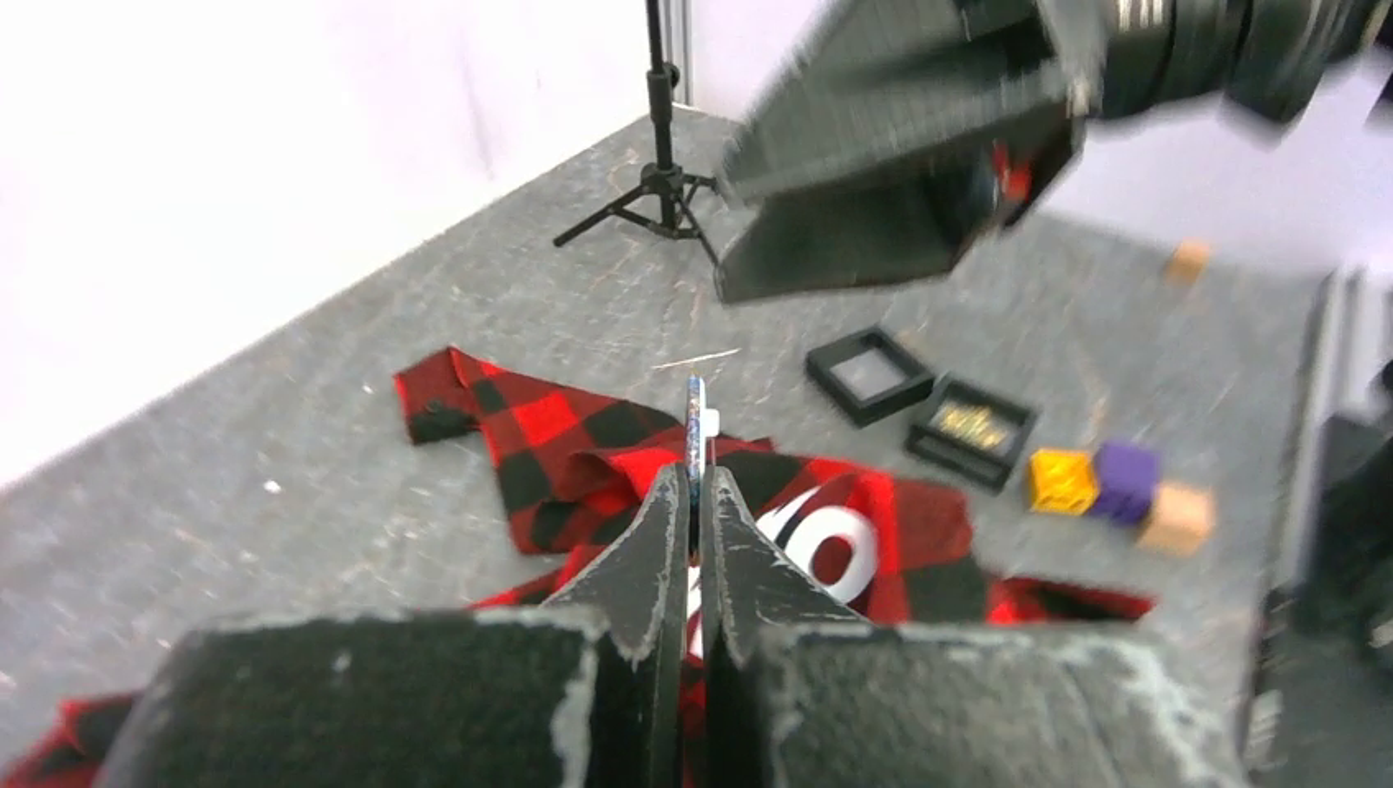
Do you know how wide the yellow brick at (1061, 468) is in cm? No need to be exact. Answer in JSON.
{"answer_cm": 4}
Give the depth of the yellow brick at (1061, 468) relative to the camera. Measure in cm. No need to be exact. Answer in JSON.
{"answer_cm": 45}
